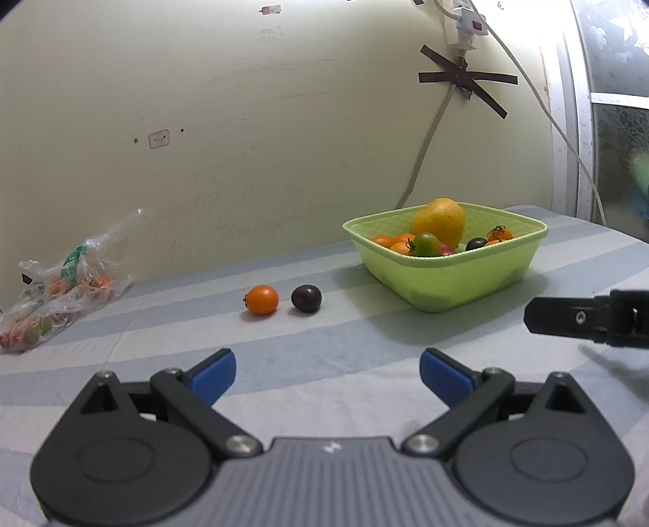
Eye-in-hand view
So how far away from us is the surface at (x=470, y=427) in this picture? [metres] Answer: 0.059 metres
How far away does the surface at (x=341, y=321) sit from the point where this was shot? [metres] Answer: 0.252 metres
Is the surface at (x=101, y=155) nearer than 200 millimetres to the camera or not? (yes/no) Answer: no
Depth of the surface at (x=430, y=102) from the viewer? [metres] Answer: 0.438 metres
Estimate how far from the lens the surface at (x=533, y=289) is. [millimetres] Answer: 236 millimetres
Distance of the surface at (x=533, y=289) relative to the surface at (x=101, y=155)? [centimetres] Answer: 59.1 centimetres
